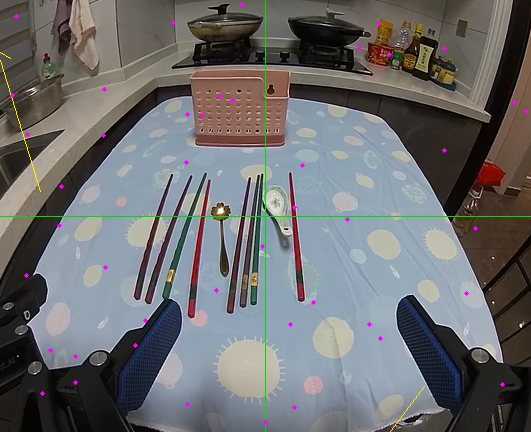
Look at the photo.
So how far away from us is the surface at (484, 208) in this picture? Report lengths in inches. 60.8 inches
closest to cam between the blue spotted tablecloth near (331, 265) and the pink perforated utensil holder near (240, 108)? the blue spotted tablecloth
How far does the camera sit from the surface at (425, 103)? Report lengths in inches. 30.9 inches
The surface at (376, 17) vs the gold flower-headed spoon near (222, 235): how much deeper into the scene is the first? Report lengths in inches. 25.9 inches
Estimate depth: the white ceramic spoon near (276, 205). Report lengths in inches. 15.5 inches
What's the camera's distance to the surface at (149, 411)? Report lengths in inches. 7.5 inches
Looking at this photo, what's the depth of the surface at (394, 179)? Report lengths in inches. 18.2 inches
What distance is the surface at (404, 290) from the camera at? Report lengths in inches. 11.5 inches
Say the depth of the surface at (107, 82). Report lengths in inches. 30.4 inches
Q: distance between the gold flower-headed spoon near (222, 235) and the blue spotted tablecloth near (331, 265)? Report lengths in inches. 5.9 inches
